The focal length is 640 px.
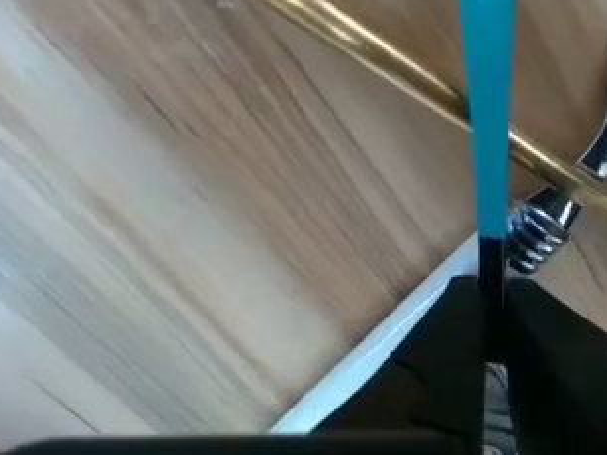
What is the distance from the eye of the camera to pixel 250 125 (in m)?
0.109

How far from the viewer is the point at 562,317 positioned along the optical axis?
0.084 m

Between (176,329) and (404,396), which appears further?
(176,329)

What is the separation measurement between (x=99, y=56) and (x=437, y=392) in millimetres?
77

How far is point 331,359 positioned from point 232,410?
0.096 ft

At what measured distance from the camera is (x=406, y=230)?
0.112 meters

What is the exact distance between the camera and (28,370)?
157 millimetres

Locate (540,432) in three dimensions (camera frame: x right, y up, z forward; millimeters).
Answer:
(29, -26, 77)

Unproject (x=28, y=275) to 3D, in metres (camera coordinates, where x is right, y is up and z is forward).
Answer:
(-0.053, -0.009, 0.141)

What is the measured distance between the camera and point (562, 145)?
3.75 inches

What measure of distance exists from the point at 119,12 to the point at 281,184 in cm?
3.7

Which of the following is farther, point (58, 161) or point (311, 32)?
point (58, 161)

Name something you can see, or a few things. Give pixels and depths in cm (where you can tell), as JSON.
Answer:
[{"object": "gold fork", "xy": [392, 52], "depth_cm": 9.5}, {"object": "blue-handled fork", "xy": [487, 12]}]

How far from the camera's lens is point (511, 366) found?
9.0cm

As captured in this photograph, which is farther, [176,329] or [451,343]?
[176,329]

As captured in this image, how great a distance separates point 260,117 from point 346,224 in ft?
0.078

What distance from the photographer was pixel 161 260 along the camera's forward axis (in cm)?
13.0

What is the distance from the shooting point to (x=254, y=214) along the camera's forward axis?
118 millimetres
